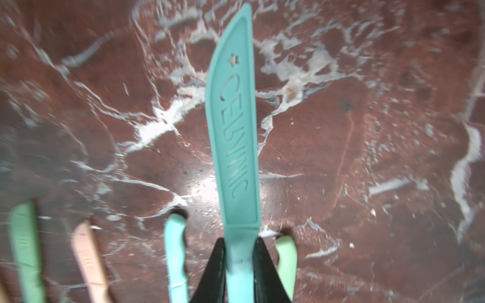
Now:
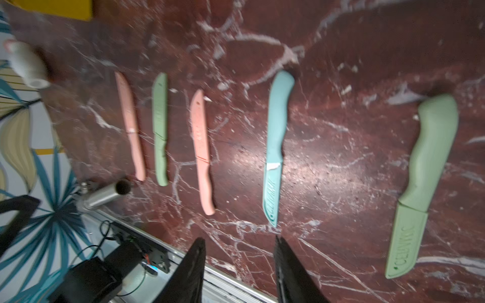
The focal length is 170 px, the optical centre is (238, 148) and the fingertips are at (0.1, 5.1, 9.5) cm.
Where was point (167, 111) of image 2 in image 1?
[37, 237]
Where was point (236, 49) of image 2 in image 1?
[124, 189]
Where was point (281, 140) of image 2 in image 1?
[182, 262]
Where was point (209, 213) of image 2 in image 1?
out of view
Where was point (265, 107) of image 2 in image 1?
[163, 237]
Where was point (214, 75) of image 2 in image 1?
[100, 208]
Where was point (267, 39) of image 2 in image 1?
[155, 185]
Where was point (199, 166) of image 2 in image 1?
[93, 290]
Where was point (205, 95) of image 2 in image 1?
[92, 224]
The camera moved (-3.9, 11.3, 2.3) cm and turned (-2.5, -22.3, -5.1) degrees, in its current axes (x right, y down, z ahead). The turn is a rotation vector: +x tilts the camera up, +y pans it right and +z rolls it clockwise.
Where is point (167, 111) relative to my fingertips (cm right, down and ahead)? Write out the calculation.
In image 1: (37, 237)
Lens distortion: small, but non-square pixels can throw off triangulation
Depth ≈ 23.7 cm
Right of the camera ≈ -9.9 cm
Down from the camera ≈ -4.8 cm
Offset = (right, down, depth) − fingertips = (-9.9, -4.8, 23.7) − (0.1, 5.1, 9.5) = (-10.0, -9.9, 14.2) cm
Between the fingers? no
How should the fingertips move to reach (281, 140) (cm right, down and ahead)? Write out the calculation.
In image 1: (182, 262)
Lens distortion: small
With the camera's turn undone = (182, 262) rotated by (2.5, 22.3, 5.1) degrees = (242, 243)
Shift in y = 243 − 140 = 103 px
Pixels from centre = 243 − 148 = 95 px
Depth = (focal length × move down − pixels from centre × move ahead) ÷ shift = (170 × 11.3 − 95 × 2.3) ÷ 103 = (1921 − 218.5) ÷ 103 = 1702.5 ÷ 103 = 16.5 cm
Right of the camera = (x − centre x) × depth ÷ focal length = (281 − 238) × 16.5 ÷ 170 = 4.2 cm
Down from the camera = (y − centre y) × depth ÷ focal length = (140 − 148) × 16.5 ÷ 170 = -0.8 cm
Offset = (right, down, depth) − fingertips = (4.2, -0.8, 16.5) − (0.1, 5.1, 9.5) = (4.1, -5.9, 7.0) cm
Between the fingers? no
